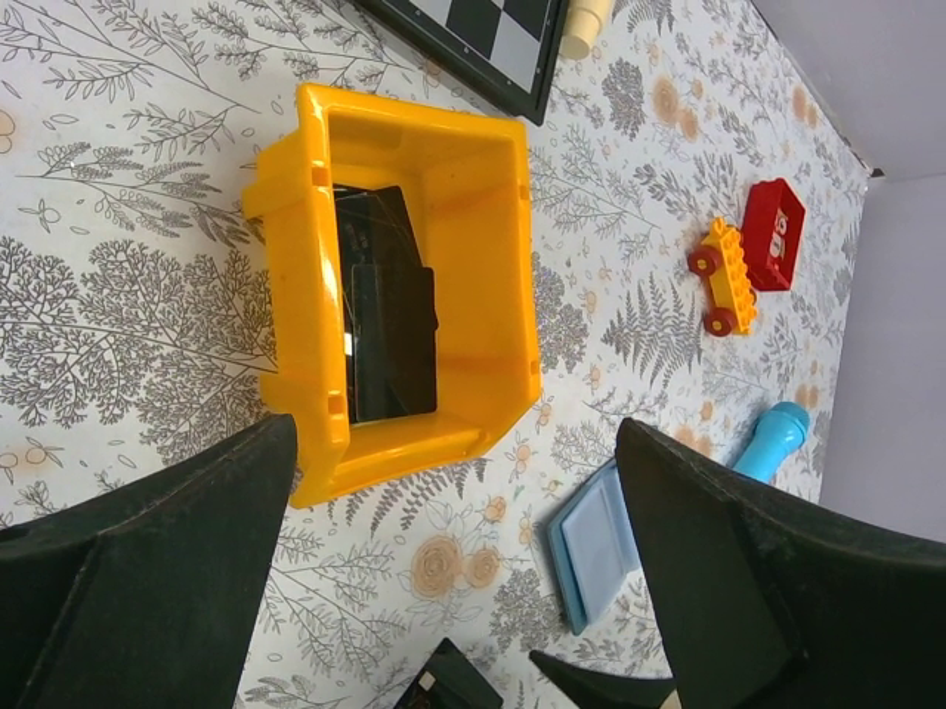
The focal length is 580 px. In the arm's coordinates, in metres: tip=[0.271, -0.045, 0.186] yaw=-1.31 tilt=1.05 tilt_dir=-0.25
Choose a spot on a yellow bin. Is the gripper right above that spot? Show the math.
Yellow bin: at (458, 166)
Spot straight below the gripper: (228, 389)
Error right in the picture ≈ 0.107 m
Error up in the picture ≈ 0.119 m
Picture right, in the arm's axes = (cos(yaw), sin(yaw)) = (cos(-1.31), sin(-1.31)) = (0.258, -0.966)
Picture up, in the arm's axes = (-sin(yaw), cos(yaw)) = (0.966, 0.258)
Move = error right * picture right + error up * picture up = 0.107 * (0.258, -0.966) + 0.119 * (0.966, 0.258) = (0.143, -0.073) m
New position = tip + move = (0.271, -0.045) + (0.143, -0.073) = (0.414, -0.118) m
Length of the move = sqrt(0.143^2 + (-0.073)^2) = 0.161 m
Lined up (within 0.02 m)? 0.161 >= 0.02, so no
